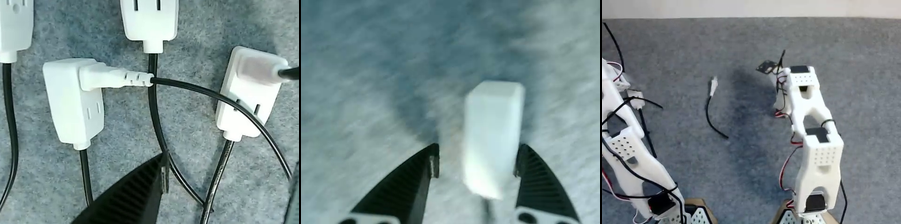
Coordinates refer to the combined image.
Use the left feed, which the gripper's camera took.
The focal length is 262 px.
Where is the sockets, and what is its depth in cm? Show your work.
Position in the image: (147, 12)
Opposite edges: (122, 19), (178, 19)
Size in the image = 178 - 122 = 56 px
Actual size ≈ 3.7 cm
Distance from the camera = focal length * actual size / size in the image = 262 * 3.7 / 56 = 17.3 cm
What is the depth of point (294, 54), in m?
0.191
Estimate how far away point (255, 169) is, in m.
0.216
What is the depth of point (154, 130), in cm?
21.5
